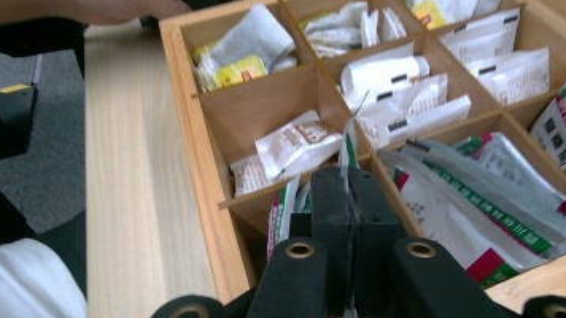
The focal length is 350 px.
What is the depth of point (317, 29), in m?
0.241
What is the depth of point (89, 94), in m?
0.294
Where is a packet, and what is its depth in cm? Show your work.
Location: (294, 150)
Opposite edges: (264, 166), (329, 129)
Apparent size = sqrt((329 - 264)**2 + (166 - 129)**2) = 75 px
True size ~ 4.1 cm
Distance = focal length * true size / apparent size = 350 * 4.1 / 75 = 19.1 cm
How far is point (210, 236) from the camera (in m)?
0.137
